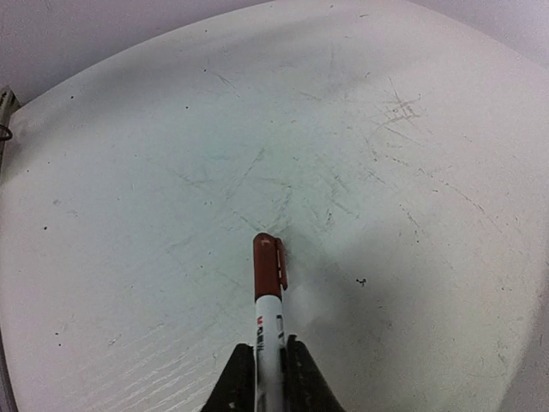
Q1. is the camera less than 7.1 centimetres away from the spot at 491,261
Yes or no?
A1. No.

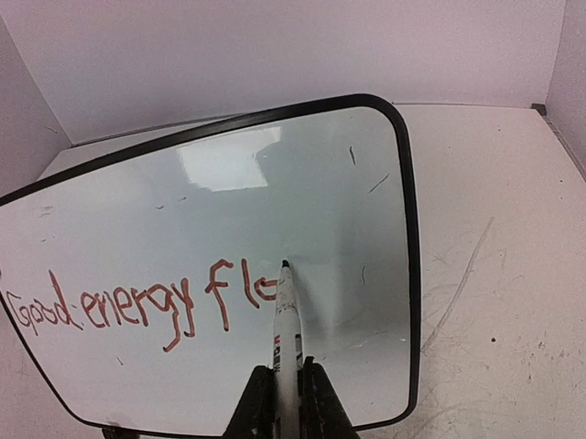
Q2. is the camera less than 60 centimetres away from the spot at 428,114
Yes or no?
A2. Yes.

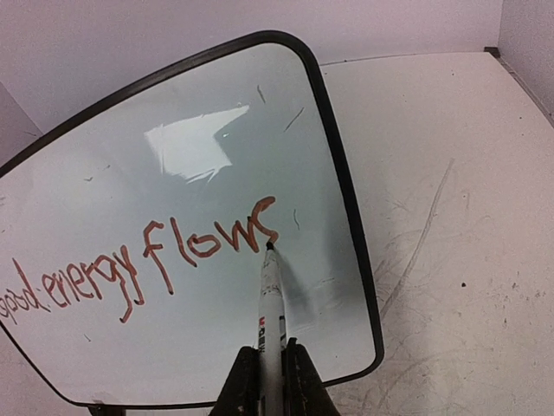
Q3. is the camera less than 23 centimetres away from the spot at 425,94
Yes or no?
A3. No.

